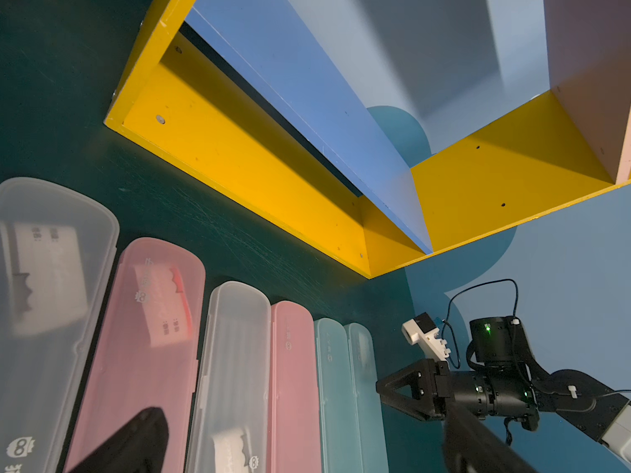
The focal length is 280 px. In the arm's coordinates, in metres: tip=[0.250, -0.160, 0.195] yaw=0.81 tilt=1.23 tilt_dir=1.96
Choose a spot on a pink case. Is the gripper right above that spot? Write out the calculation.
Pink case: at (142, 374)
Where the gripper would land: (113, 428)
Offset right in the image: about 0.009 m
Offset up in the image: about 0.034 m
Image right, in the arm's axes = (cos(yaw), sin(yaw)) = (cos(0.81), sin(0.81)) = (0.689, 0.724)
Image up, in the arm's axes = (-sin(yaw), cos(yaw)) = (-0.724, 0.689)
Move = offset right * image right + offset up * image up = 0.009 * (0.689, 0.724) + 0.034 * (-0.724, 0.689) = (-0.018, 0.030) m
New position = tip + move = (0.250, -0.160) + (-0.018, 0.030) = (0.232, -0.130) m
Length of the move = sqrt((-0.018)^2 + 0.030^2) = 0.035 m
Lined up (within 0.02 m)? 0.035 >= 0.02, so no
